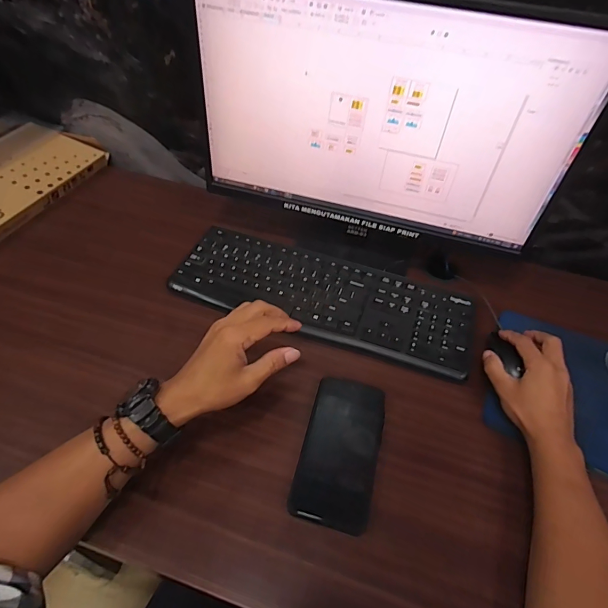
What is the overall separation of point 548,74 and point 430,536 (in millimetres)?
496

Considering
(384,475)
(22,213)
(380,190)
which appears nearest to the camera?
(384,475)

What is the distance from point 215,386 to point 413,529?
0.791 feet

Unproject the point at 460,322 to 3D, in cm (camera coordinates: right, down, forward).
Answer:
(21.8, 2.6, 54.0)

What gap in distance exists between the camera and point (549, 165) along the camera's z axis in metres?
0.475

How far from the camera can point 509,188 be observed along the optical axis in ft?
1.668

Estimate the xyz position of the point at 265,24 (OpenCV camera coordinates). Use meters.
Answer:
(-0.044, -0.331, 0.463)

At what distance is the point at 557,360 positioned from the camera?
17.95 inches

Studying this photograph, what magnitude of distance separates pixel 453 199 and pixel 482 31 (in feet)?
0.632

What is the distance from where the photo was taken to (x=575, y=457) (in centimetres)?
39.2

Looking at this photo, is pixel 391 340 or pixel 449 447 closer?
pixel 449 447

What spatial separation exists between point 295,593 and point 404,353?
0.292 meters

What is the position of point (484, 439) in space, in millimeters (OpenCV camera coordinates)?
(209, 157, 448)

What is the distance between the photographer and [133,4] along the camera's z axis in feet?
2.026

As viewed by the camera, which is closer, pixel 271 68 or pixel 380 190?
pixel 271 68

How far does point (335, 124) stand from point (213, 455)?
43.6 centimetres

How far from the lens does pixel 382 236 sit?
2.182 ft

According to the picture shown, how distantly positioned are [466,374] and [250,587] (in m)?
0.341

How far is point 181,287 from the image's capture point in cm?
58.1

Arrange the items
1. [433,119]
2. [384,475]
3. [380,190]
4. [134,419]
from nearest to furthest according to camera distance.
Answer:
[134,419] → [384,475] → [433,119] → [380,190]

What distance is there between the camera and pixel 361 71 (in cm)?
46.7

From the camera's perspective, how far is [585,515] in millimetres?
346

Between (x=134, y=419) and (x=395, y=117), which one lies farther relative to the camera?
(x=395, y=117)
